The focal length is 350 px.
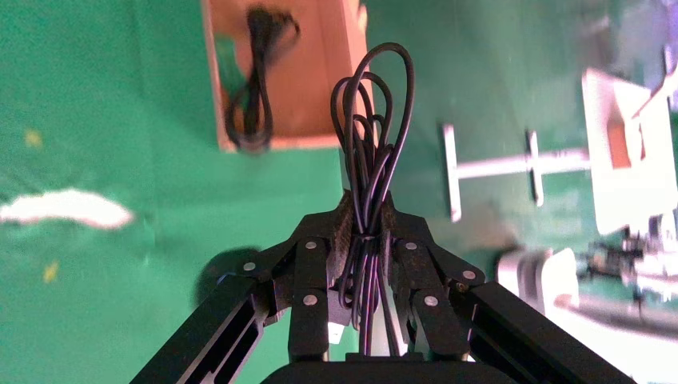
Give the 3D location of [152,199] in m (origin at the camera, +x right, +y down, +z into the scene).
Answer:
(-0.204, 0.004, 0.374)

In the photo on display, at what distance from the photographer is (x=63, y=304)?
32.5 centimetres

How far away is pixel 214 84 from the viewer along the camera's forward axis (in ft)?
1.371

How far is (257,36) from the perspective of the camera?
428mm

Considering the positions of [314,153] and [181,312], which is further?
[314,153]

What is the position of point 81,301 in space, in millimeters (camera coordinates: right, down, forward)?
(-250, 102, 333)

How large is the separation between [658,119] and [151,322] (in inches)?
81.69

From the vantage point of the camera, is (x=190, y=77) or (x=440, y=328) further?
(x=190, y=77)

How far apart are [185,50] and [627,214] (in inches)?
61.86

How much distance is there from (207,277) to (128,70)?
240 mm

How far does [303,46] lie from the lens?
0.489 m

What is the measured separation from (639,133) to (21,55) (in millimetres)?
1861

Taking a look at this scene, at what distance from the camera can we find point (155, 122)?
14.94 inches

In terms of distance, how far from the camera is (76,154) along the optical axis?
338 mm

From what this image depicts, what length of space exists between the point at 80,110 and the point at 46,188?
0.269 feet

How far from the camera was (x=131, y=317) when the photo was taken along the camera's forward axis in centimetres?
35.6

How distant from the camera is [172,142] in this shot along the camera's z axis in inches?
15.29

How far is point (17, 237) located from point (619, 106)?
1739mm

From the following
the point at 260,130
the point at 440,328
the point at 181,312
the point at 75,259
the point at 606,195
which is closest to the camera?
the point at 440,328

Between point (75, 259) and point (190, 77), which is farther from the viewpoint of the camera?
point (190, 77)

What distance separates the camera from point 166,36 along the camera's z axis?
1.280ft

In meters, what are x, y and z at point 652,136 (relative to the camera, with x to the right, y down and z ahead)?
(1.355, -0.259, 1.502)

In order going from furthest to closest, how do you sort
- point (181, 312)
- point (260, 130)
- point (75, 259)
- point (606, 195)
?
point (606, 195)
point (260, 130)
point (181, 312)
point (75, 259)
